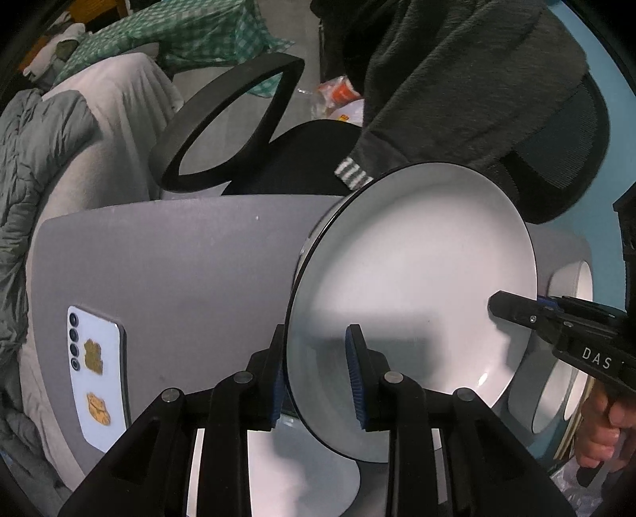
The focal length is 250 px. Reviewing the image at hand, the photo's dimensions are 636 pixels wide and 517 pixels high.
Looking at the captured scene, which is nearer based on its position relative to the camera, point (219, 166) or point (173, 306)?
point (173, 306)

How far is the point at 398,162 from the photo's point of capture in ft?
1.236

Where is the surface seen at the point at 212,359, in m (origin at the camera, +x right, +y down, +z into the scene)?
(-0.072, 0.062, 0.147)

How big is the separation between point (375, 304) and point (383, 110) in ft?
1.101

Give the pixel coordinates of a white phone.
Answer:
(95, 370)

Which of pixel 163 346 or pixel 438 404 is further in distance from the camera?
pixel 163 346

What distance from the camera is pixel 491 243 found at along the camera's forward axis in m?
0.128

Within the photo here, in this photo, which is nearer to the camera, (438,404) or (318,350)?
(438,404)

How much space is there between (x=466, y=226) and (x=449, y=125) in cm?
25.9

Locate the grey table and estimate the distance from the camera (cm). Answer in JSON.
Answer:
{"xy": [179, 259], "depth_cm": 14.8}

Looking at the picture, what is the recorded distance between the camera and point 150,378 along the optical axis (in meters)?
0.137

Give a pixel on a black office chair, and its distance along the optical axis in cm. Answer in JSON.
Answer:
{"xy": [238, 119], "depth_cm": 79.9}

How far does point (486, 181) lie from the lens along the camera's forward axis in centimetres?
11.0

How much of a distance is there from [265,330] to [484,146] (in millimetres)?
377

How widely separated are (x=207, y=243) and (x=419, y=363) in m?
0.154

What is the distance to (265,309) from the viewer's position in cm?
15.6

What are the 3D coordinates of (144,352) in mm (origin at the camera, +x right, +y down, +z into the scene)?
(-126, 62, 138)

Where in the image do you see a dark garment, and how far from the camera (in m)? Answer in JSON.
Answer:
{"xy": [456, 80], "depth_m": 0.212}

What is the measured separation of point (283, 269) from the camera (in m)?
0.160

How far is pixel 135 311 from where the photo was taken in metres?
0.139

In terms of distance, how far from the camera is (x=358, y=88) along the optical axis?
32.2cm
